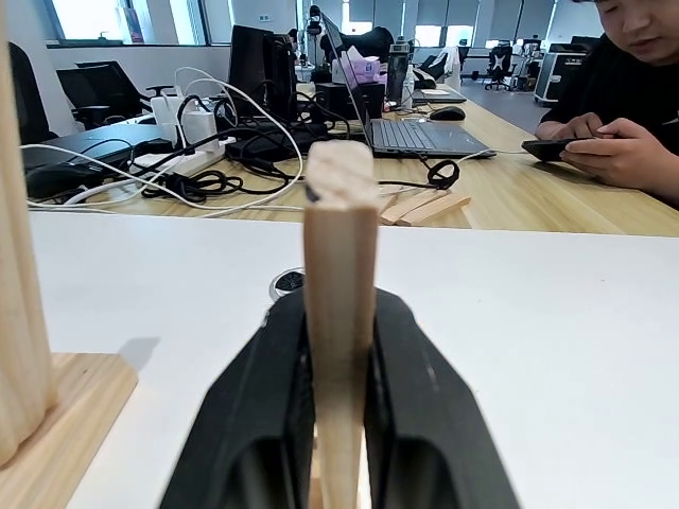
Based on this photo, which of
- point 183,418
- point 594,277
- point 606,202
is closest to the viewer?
point 183,418

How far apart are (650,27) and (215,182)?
0.70 meters

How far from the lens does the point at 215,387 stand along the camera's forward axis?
0.06 meters

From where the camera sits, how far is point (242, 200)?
456mm

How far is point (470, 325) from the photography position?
23.8cm

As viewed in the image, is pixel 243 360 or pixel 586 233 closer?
pixel 243 360

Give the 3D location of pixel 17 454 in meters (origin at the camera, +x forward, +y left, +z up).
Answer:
(0.136, 0.139, -0.078)

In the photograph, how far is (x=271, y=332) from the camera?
0.231ft

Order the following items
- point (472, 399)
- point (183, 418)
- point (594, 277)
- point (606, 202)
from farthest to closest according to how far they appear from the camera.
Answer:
point (606, 202) → point (594, 277) → point (183, 418) → point (472, 399)

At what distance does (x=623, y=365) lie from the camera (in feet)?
0.68

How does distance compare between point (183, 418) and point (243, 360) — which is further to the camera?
point (183, 418)

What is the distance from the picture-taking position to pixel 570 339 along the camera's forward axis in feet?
0.74

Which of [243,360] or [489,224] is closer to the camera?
[243,360]

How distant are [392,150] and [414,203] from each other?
0.28 m

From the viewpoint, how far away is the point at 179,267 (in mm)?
299

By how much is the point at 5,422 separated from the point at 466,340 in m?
0.24

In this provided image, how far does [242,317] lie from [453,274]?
0.613 ft

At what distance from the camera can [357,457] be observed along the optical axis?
0.09 meters

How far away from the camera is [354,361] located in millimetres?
70

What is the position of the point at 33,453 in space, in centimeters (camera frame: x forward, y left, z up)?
(13.7, 13.3, -7.8)

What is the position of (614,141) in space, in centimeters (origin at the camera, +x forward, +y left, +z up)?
(47.0, -40.4, 19.3)

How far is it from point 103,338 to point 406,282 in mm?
234

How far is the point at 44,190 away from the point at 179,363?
0.43 meters
